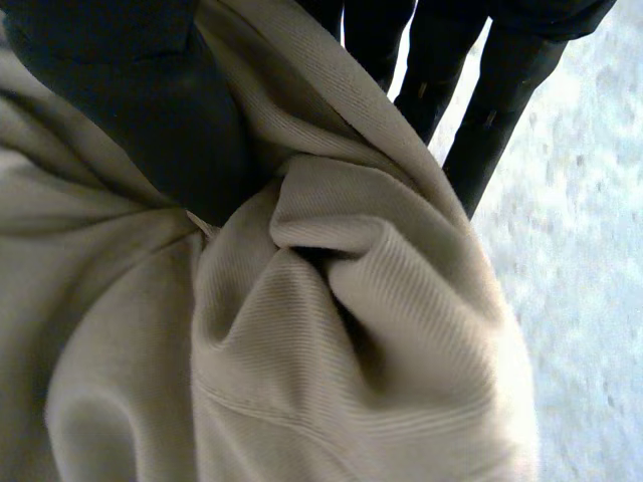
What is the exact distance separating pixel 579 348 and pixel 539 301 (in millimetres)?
85

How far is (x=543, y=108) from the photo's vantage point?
2.088 feet

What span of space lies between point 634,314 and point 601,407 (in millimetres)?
150

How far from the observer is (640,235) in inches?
24.29

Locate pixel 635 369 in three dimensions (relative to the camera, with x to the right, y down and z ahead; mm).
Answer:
(450, 187, 557)

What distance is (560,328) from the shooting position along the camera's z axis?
0.55 meters

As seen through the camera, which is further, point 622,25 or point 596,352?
point 622,25

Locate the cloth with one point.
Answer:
(352, 331)

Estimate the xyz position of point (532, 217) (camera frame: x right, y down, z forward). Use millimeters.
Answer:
(317, -30, 582)

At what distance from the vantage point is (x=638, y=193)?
2.089 ft

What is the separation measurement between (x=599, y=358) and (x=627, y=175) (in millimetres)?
308

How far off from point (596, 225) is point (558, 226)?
7.1 cm

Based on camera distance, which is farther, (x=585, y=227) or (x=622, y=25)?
(x=622, y=25)

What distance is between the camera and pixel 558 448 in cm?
50.5

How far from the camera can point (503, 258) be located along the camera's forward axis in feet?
1.82

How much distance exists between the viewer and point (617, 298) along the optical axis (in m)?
0.58

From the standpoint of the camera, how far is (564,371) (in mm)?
533
